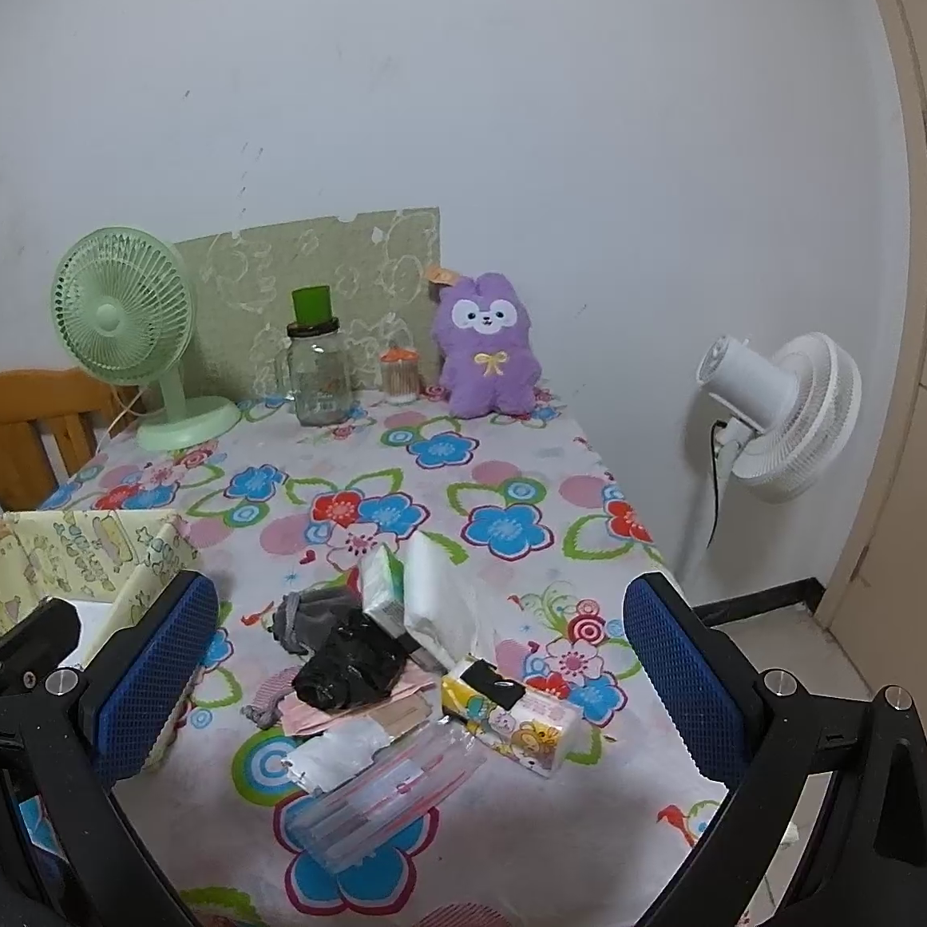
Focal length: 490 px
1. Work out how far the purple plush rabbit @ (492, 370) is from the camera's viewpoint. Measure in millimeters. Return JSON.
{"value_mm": 643}
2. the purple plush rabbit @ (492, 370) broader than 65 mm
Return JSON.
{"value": true}
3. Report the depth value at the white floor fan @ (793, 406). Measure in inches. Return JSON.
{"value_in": 23.1}
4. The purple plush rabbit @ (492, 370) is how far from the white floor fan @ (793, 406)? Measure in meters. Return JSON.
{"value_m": 0.475}
